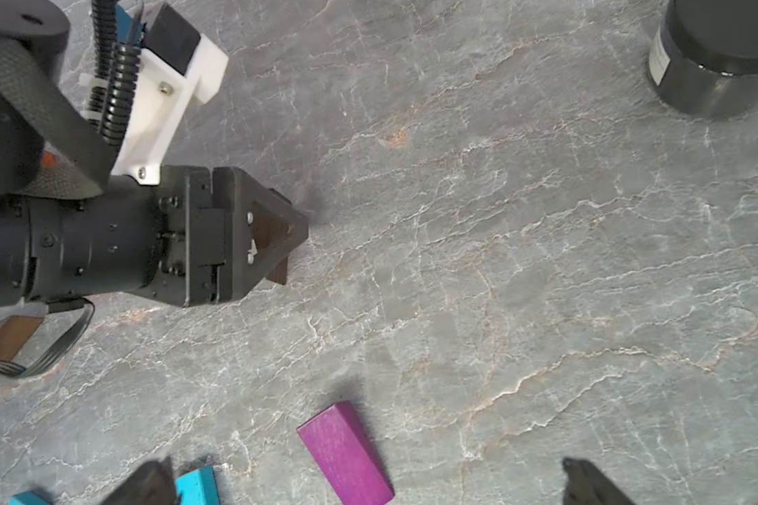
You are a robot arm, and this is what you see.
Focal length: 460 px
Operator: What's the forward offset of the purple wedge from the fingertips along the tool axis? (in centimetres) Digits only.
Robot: 12.8
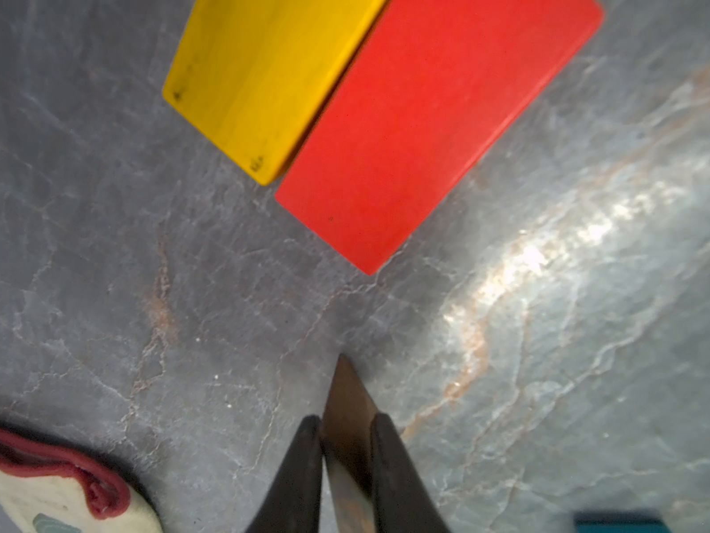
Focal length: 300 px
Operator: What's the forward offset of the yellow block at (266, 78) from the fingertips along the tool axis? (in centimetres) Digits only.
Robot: 0.6
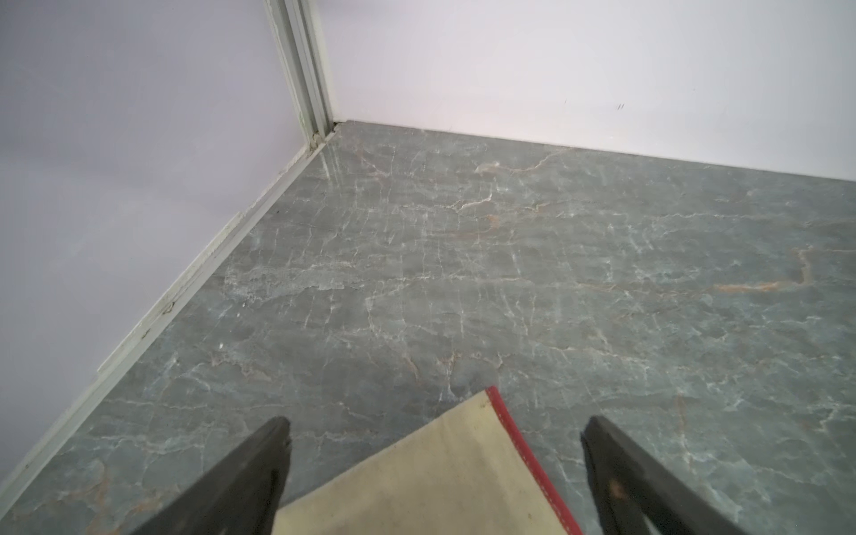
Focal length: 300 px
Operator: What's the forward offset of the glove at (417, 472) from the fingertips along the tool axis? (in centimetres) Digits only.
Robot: 2.9
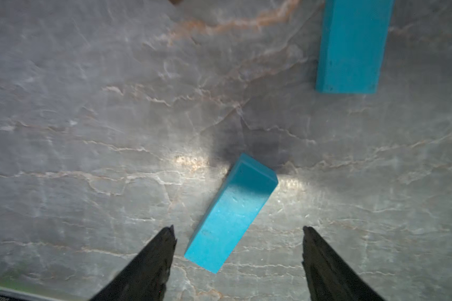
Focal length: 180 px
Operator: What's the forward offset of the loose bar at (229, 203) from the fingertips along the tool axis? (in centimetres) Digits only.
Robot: 2.6
